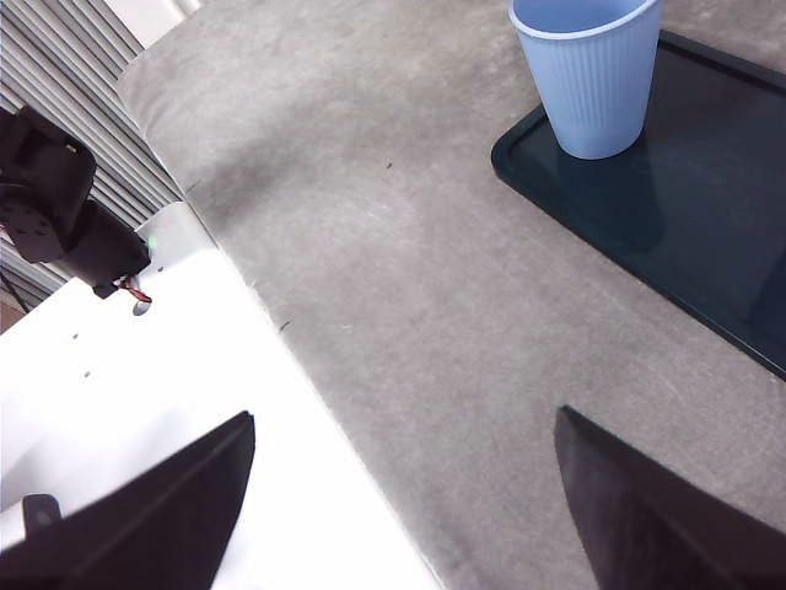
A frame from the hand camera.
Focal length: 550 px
Q1. With 50 cm more along my pointing direction, would I still be short of the tray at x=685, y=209? Yes or no?
A1. no

Q2. For the next grasp on the tray, shift left or shift right? Tell me briefly.
A2. Right, that's it.

